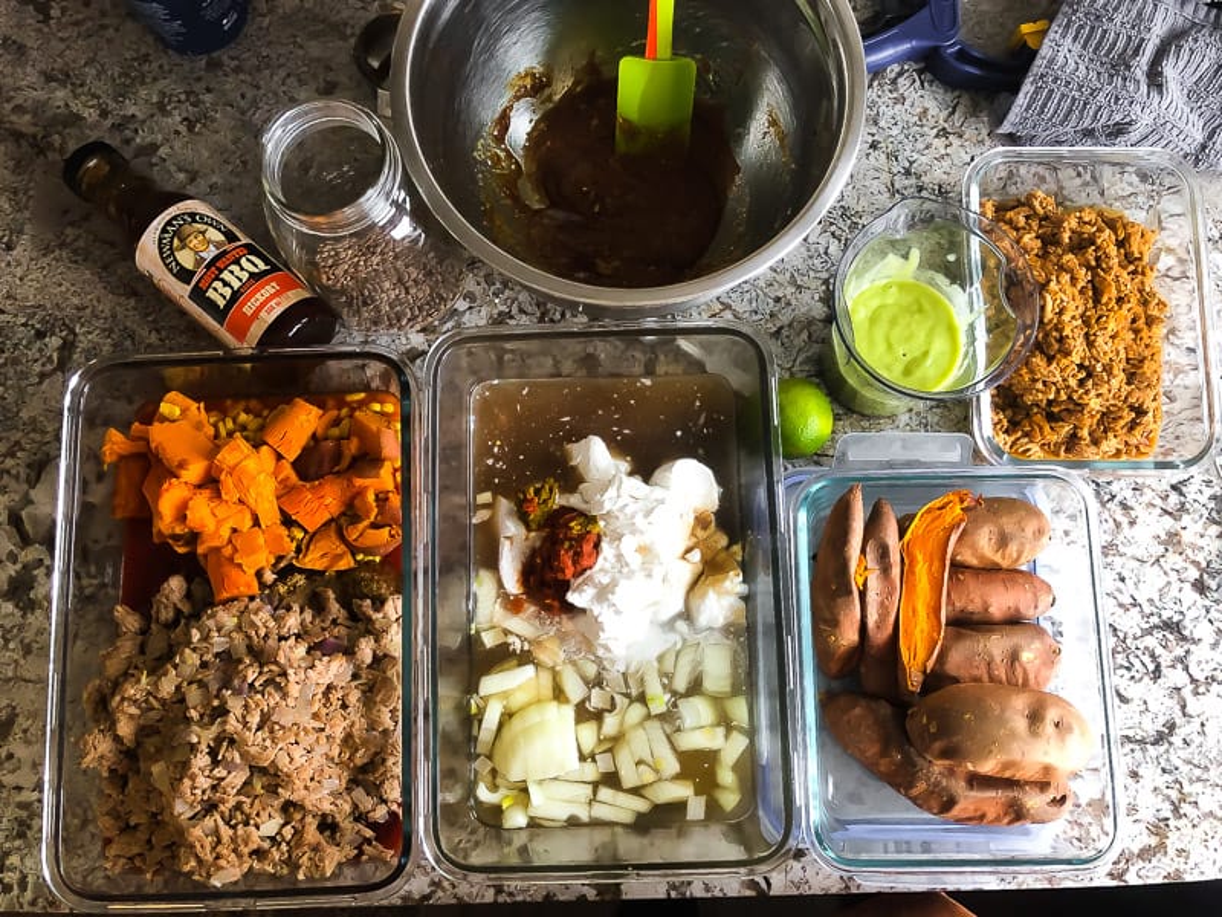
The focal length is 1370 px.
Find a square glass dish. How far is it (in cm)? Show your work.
Position in the image: (627, 639)
Opposite edges: (599, 327), (613, 878)
Span in pixels = √((613 − 599)² + (878 − 327)²) = 551 px
True span ≈ 34.7 cm
Distance from the camera = focal length × true span / span in pixels = 1370 × 34.7 / 551 = 86.3 cm
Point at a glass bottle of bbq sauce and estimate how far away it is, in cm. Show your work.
Position in the image: (202, 257)
Opposite edges: (71, 156), (327, 343)
Span in pixels = √((327 − 71)² + (343 − 156)²) = 317 px
True span ≈ 19.7 cm
Distance from the camera = focal length × true span / span in pixels = 1370 × 19.7 / 317 = 85.1 cm
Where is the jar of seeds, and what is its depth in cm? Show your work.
Position in the image: (353, 219)
Opposite edges: (289, 109), (420, 326)
Span in pixels = √((420 − 289)² + (326 − 109)²) = 253 px
True span ≈ 16.1 cm
Distance from the camera = focal length × true span / span in pixels = 1370 × 16.1 / 253 = 87.2 cm
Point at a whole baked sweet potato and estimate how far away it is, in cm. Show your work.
Position in the image: (931, 778)
Opposite edges: (824, 717), (1050, 821)
Span in pixels = √((1050 − 824)² + (821 − 717)²) = 249 px
True span ≈ 15.1 cm
Distance from the camera = focal length × true span / span in pixels = 1370 × 15.1 / 249 = 83.1 cm
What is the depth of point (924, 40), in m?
0.913
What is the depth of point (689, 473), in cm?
87.5
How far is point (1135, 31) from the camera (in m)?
0.901
